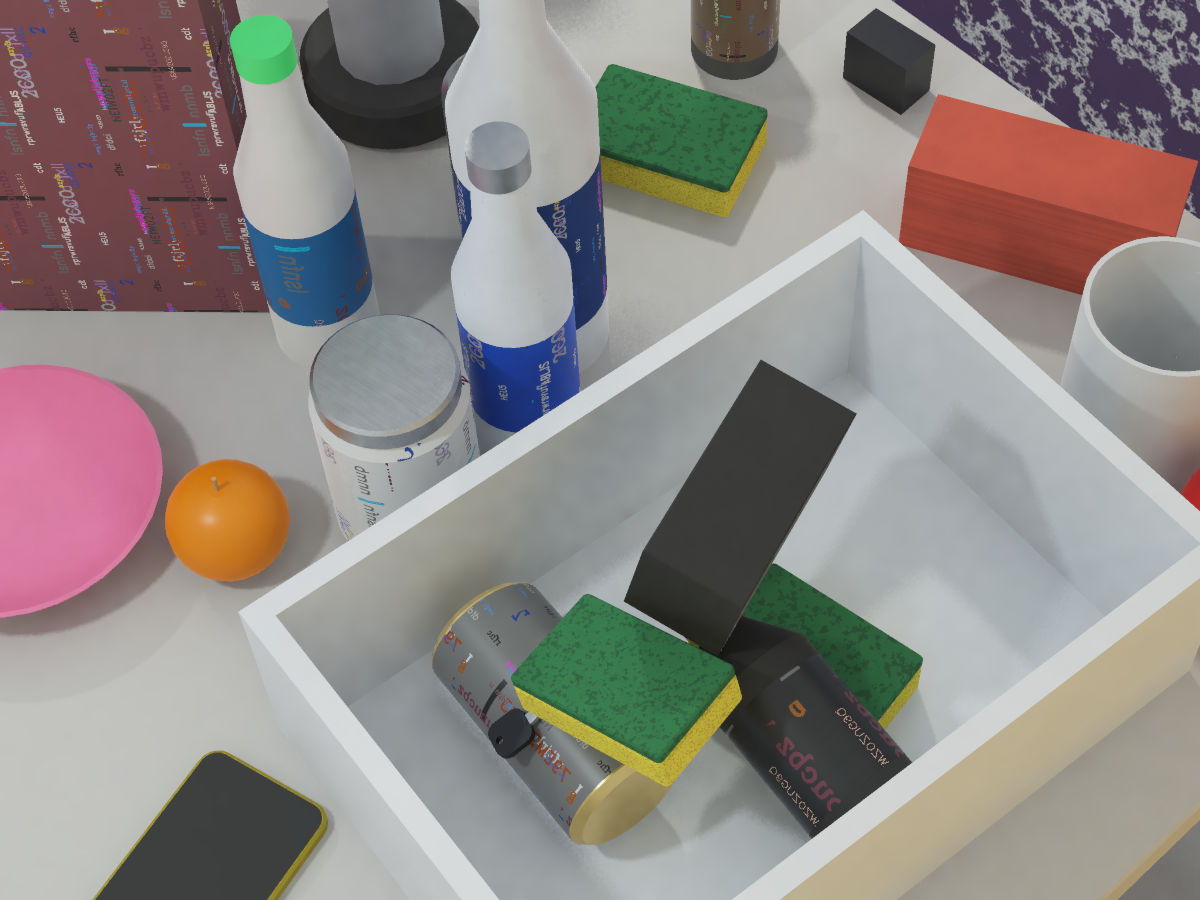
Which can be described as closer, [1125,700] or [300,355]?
[1125,700]

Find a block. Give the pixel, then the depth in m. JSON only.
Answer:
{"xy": [888, 61], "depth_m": 1.268}

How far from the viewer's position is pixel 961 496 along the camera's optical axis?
1137 mm

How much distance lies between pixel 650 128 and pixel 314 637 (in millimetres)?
406

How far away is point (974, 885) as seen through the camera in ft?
3.339

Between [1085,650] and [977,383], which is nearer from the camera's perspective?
[1085,650]

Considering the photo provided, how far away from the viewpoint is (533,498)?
105.6cm

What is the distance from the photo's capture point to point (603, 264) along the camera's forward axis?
3.772 feet

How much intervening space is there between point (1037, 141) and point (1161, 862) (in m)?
0.749

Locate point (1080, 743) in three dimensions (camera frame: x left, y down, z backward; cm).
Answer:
(-23.4, 14.3, -103.7)

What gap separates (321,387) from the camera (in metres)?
1.041

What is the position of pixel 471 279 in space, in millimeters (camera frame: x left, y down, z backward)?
(63, -83, -1038)

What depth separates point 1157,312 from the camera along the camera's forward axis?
3.723ft

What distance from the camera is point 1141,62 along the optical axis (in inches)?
61.74

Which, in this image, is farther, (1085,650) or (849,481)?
(849,481)

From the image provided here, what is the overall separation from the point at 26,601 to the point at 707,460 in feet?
1.250

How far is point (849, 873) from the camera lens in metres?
0.932

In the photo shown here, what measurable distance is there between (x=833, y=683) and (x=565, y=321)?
0.748ft
